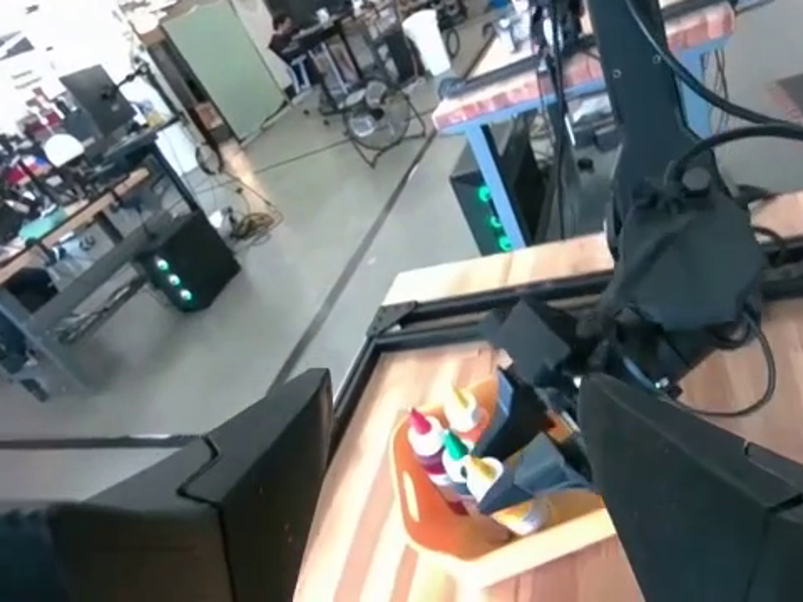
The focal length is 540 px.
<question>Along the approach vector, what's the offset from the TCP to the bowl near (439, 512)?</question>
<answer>That'd be 24.7cm.</answer>
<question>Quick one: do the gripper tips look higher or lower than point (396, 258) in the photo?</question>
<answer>In the photo, the gripper tips appear lower than point (396, 258).</answer>
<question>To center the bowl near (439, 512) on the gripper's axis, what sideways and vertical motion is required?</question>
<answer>Shift 0.7cm to the right and 24.3cm down.</answer>
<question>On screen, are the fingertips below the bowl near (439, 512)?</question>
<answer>No.</answer>
